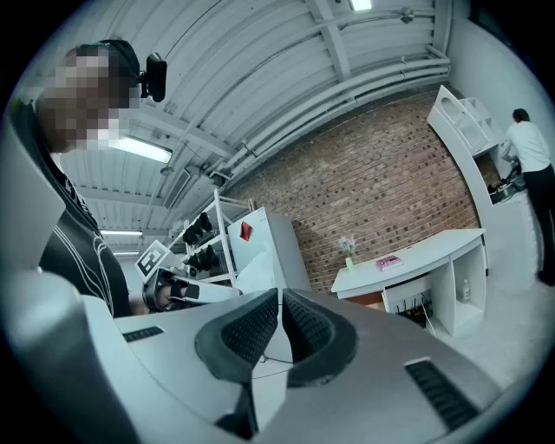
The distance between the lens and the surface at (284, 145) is 1889 mm.
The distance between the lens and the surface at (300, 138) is 1785 mm.
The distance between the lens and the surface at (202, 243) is 1729 mm.
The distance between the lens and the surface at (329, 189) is 1536 mm.
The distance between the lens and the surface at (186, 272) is 202 mm.
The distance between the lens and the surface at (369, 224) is 1286 mm.
